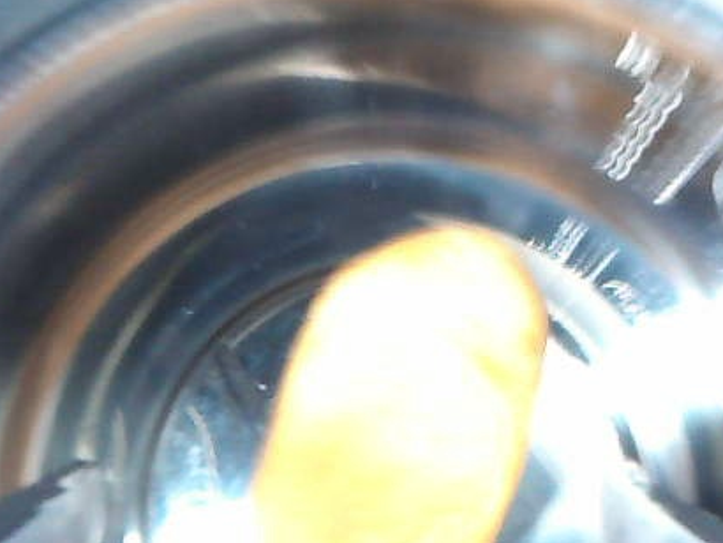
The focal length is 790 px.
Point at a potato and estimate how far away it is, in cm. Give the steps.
Position in the image: (397, 429)
Edge pixels: (277, 394), (524, 463)
Size in pixels = √((524 − 277)² + (463 − 394)²) = 256 px
Real size ≈ 5.0 cm
Distance from the camera = focal length × real size ÷ size in pixels = 790 × 5.0 ÷ 256 = 15.4 cm
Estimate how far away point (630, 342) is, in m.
0.196
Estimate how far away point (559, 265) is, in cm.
19.6
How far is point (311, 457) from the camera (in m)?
0.151
